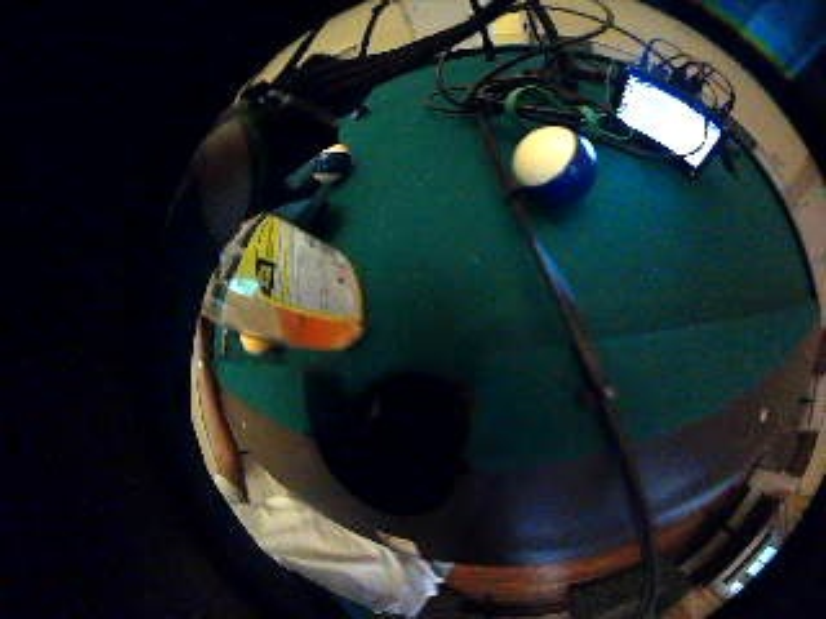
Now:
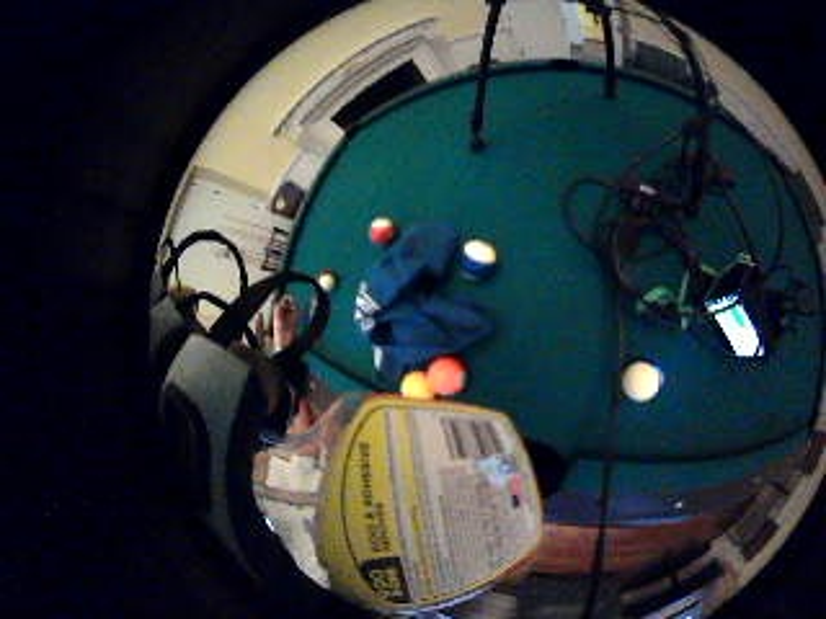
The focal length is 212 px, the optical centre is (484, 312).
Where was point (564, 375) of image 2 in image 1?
[428, 219]
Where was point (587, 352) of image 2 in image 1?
[457, 184]
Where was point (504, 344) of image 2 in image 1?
[353, 220]
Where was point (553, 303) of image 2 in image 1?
[410, 163]
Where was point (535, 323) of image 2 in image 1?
[389, 186]
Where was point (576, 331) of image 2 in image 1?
[439, 172]
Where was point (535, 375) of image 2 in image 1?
[388, 235]
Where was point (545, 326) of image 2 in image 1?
[401, 183]
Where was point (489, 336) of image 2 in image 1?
[338, 221]
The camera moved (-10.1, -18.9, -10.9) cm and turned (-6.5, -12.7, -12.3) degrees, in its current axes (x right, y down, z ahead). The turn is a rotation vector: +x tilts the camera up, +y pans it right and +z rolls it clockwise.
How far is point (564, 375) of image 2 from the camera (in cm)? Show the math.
In image 1: (428, 219)
Lens distortion: too large to triangulate
Estimated depth: about 26.9 cm
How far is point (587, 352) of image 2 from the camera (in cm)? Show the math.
In image 1: (457, 184)
Lens distortion: too large to triangulate
Estimated depth: about 26.4 cm
